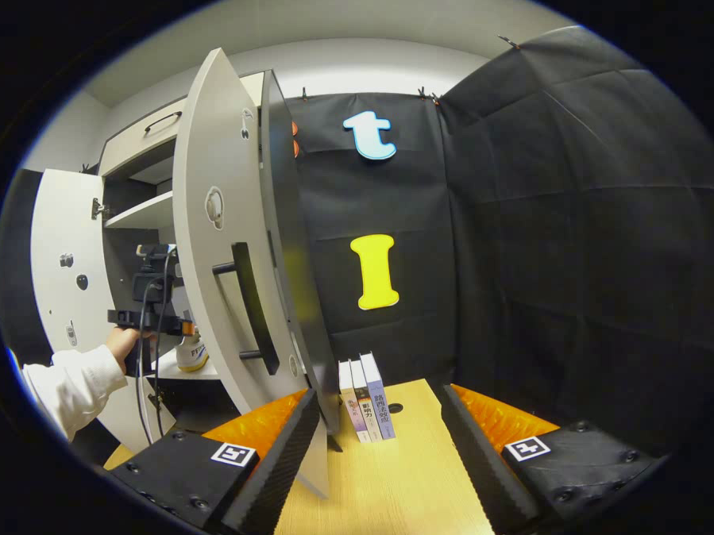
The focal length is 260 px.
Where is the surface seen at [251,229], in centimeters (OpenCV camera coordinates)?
(-15.1, -6.3, 33.8)

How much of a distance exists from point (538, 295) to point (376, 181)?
30.40 inches

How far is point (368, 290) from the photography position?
1.00 m

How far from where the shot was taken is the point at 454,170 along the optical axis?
975 millimetres

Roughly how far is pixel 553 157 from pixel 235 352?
0.85 meters

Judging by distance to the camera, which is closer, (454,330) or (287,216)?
(287,216)

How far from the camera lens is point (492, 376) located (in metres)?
0.86

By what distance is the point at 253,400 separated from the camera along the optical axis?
0.21 meters

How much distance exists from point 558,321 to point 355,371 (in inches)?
24.28

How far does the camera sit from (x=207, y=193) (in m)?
0.21

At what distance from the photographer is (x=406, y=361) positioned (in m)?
1.05

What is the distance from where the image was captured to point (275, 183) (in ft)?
1.45

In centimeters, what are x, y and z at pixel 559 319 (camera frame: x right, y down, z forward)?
(59.4, 16.9, 55.9)

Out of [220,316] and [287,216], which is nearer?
[220,316]

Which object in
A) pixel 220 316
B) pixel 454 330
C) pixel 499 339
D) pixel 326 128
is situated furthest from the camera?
pixel 454 330

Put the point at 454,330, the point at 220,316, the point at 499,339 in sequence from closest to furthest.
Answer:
the point at 220,316 < the point at 499,339 < the point at 454,330

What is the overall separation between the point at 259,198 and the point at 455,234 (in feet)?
2.85

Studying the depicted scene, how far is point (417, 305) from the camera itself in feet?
3.43

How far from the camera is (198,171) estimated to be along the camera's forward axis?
0.19 m

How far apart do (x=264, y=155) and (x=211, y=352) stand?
0.39 meters

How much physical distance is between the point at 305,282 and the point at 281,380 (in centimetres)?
33.6

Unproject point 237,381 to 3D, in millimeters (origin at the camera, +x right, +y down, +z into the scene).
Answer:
(-113, 117, 194)

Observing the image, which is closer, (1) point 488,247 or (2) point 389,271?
(1) point 488,247
